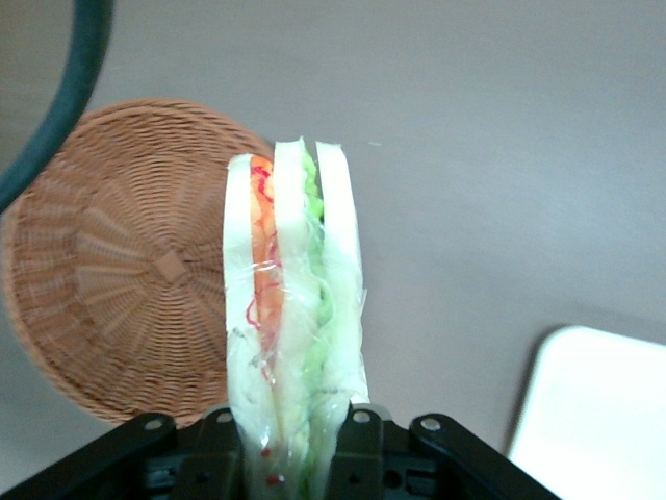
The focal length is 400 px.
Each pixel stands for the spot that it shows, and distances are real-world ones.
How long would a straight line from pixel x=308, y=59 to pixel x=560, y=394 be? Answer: Estimated: 38.5 cm.
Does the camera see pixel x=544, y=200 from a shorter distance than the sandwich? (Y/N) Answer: N
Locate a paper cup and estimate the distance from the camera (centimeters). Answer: I don't see any paper cup in this image.
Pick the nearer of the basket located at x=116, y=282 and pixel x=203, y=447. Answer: It's pixel x=203, y=447.
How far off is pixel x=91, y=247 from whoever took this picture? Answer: I'd say 39.6 cm.
